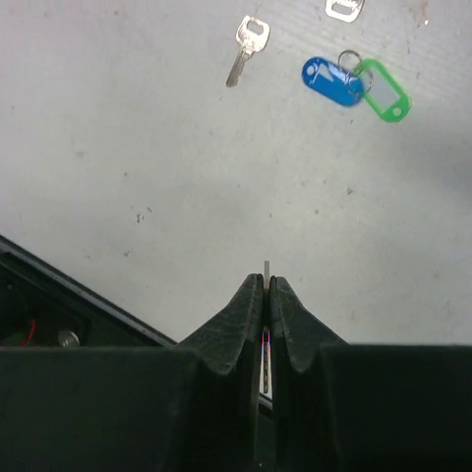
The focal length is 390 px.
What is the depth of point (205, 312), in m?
0.379
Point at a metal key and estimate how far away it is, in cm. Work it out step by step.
Position in the image: (252, 41)
Opposite edges: (231, 87), (258, 19)
Apparent size = sqrt((258 - 231)**2 + (87 - 19)**2) = 73 px
True size ~ 5.2 cm
Distance = focal length * true size / apparent size = 390 * 5.2 / 73 = 27.8 cm
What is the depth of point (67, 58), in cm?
34.2
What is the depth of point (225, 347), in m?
0.079
